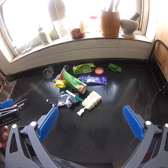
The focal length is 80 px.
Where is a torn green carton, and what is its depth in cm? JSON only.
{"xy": [83, 69], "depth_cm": 43.7}
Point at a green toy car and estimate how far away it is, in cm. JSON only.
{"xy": [114, 67], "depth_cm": 41.9}
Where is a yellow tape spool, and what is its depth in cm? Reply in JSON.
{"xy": [60, 84], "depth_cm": 33.7}
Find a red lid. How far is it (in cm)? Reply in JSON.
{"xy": [99, 71], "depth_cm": 43.0}
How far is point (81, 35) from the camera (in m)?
0.338
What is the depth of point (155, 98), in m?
0.314
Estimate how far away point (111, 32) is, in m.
0.303
